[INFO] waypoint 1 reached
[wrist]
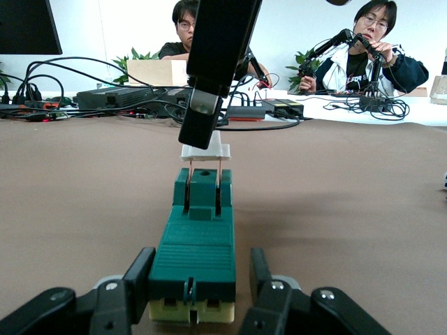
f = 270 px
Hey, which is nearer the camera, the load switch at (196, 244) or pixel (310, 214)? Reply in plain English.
For the load switch at (196, 244) versus pixel (310, 214), closer to the camera is the load switch at (196, 244).

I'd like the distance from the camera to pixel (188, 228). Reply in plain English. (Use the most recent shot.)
Pixel (188, 228) lies at roughly 16.5cm from the camera.

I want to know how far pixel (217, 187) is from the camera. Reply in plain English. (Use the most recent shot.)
The distance between the lens and pixel (217, 187) is 19.8cm.

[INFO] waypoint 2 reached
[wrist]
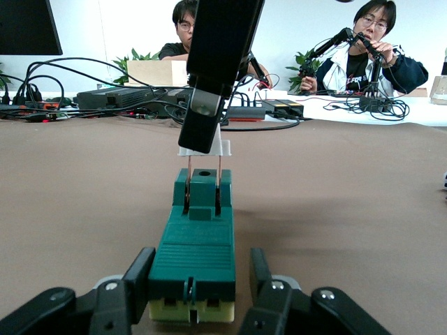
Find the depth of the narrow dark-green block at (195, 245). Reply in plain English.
From the viewpoint of this photo, the narrow dark-green block at (195, 245) is 15.1cm away.

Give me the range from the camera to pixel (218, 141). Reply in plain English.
The distance between the lens and pixel (218, 141) is 21.2cm.

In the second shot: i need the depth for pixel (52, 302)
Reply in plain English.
The z-distance from the camera to pixel (52, 302) is 10.2cm.

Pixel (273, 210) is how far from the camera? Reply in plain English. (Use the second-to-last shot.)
Pixel (273, 210) is at a depth of 25.1cm.

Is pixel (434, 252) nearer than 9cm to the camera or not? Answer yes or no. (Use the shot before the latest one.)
no

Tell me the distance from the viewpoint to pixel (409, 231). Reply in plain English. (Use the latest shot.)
By my estimate, pixel (409, 231) is 22.1cm from the camera.

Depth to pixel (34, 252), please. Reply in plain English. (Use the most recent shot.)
Pixel (34, 252) appears at a camera distance of 19.2cm.

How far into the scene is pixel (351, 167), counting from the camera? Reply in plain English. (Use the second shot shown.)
From where the picture was taken, pixel (351, 167) is about 35.7cm away.

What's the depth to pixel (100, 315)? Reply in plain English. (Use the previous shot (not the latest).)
The distance from the camera to pixel (100, 315) comes out to 9.0cm.

